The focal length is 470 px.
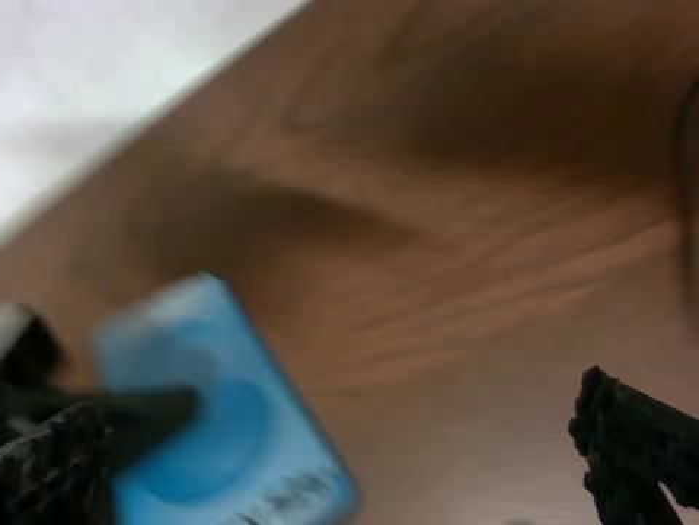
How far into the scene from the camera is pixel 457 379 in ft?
1.133

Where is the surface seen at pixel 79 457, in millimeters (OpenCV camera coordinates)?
(-50, 36, 84)

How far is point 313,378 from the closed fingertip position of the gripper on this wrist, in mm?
298

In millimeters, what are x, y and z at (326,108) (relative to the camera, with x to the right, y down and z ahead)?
(-21, -139, 427)

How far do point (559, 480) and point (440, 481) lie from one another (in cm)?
7.7

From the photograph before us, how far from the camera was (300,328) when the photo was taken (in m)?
0.398

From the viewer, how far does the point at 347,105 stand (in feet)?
1.377

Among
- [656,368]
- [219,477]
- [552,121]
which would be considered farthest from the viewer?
[552,121]

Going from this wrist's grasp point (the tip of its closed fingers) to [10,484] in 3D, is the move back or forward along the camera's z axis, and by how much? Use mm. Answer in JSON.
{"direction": "back", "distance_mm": 29}

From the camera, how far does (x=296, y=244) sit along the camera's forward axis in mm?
414

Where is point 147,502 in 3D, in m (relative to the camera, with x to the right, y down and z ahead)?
(-0.073, 0.086, 0.165)

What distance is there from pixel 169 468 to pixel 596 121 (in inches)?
13.54

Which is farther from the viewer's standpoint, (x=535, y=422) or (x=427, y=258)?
(x=427, y=258)

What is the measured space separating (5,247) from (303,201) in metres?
0.423

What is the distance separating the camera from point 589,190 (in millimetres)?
336

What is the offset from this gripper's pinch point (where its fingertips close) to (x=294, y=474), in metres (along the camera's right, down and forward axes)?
(-0.013, 0.039, 0.068)

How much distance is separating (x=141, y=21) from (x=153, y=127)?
13.2cm

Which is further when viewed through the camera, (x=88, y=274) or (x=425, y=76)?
(x=88, y=274)

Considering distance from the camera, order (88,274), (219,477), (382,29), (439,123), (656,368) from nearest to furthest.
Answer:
(219,477) → (656,368) → (439,123) → (382,29) → (88,274)

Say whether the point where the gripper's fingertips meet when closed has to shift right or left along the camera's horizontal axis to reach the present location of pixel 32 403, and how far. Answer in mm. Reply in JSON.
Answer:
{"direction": "left", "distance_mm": 120}

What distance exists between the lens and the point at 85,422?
8.7 centimetres

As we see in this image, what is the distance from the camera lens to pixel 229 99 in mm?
471

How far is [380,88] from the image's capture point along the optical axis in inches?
16.18

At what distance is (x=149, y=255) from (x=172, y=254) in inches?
1.23

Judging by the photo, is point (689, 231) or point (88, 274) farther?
point (88, 274)

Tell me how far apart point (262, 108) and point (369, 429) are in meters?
0.307

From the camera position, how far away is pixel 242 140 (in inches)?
17.93
